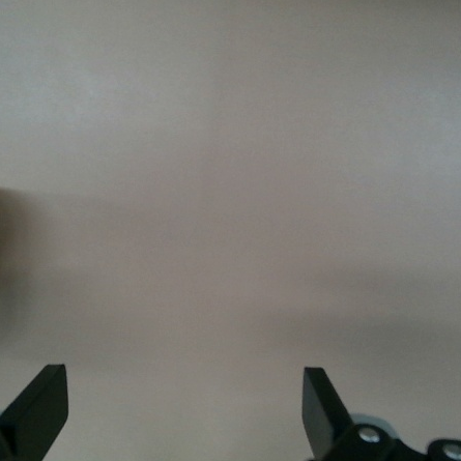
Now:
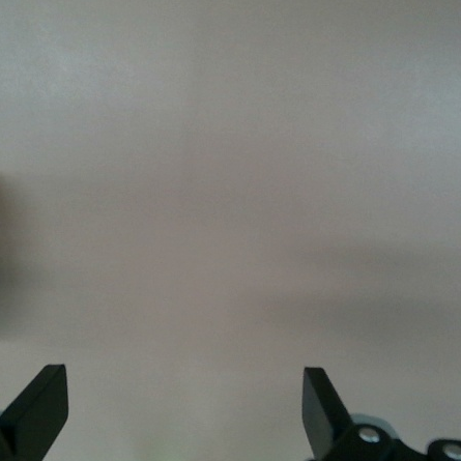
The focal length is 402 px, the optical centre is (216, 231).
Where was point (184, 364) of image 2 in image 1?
[198, 384]
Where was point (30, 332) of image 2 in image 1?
[46, 347]
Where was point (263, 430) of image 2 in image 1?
[275, 454]
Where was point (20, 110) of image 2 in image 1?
[46, 131]
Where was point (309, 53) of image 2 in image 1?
[327, 81]
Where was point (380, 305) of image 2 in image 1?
[395, 329]
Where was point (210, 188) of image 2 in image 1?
[228, 209]
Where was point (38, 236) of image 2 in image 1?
[58, 253]
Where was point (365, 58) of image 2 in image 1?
[382, 87]
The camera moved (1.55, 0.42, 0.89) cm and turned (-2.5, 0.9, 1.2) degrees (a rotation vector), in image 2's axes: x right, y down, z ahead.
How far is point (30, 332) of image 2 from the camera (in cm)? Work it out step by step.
Match in image 1: (46, 347)
Lens distortion: small
Corrected for the turn = (46, 347) rotated by (2.5, -0.9, -1.2) degrees = (43, 332)
Parallax in x = 43 - 30 = 13 px
Pixels from centre = 43 - 216 = -173 px
Depth = (focal length * move right - pixels from centre * move ahead) / parallax = (402 * 1.55 - (-173) * 0.89) / 13 = (623.1 - (-153.97)) / 13 = 777.07 / 13 = 59.8 cm
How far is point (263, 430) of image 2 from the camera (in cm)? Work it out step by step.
Match in image 1: (275, 454)
Lens distortion: small
Corrected for the turn = (275, 454) rotated by (2.5, -0.9, -1.2) degrees = (272, 430)
Parallax in x = 272 - 263 = 9 px, too small to triangulate
Depth: about 63.7 cm
